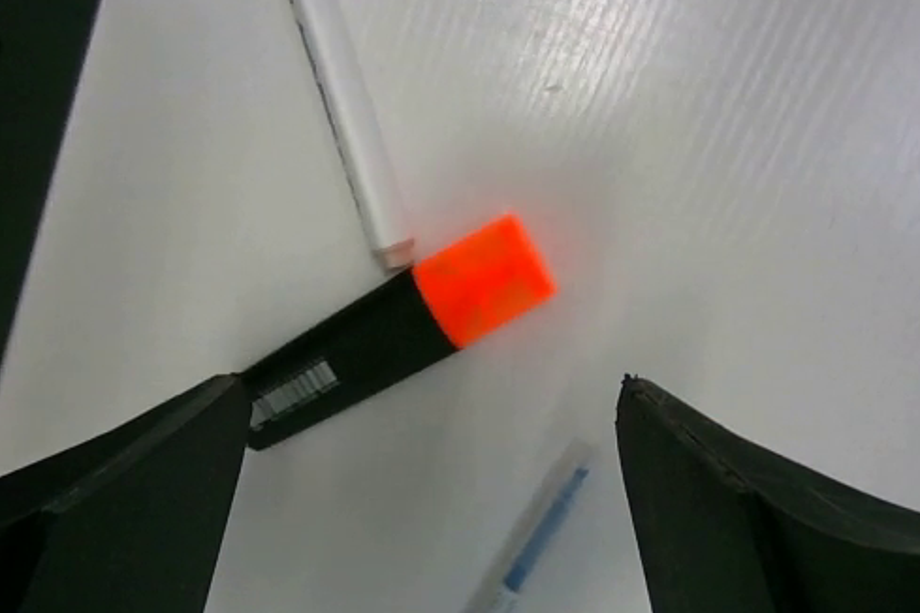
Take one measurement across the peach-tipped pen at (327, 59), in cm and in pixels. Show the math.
True span ≈ 1.3 cm
Endpoints: (311, 65), (354, 51)
Span in pixels = √((354 - 311)² + (65 - 51)²) = 45 px
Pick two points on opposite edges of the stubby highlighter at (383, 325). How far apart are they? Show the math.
True span ≈ 2.6 cm
Endpoints: (366, 295), (411, 375)
Span in pixels = √((411 - 366)² + (375 - 295)²) = 92 px
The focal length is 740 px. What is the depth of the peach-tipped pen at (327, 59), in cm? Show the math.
Depth = focal length × true span / span in pixels = 740 × 1.3 / 45 = 21.4 cm
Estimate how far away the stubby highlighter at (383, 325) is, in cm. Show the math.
Depth = focal length × true span / span in pixels = 740 × 2.6 / 92 = 20.9 cm
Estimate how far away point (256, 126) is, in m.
0.214
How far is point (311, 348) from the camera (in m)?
0.213
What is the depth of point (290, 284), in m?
0.222
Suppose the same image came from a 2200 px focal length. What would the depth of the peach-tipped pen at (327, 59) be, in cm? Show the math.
Depth = focal length × true span / span in pixels = 2200 × 1.3 / 45 = 63.6 cm
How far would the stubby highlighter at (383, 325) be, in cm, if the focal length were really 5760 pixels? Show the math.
Depth = focal length × true span / span in pixels = 5760 × 2.6 / 92 = 162.8 cm
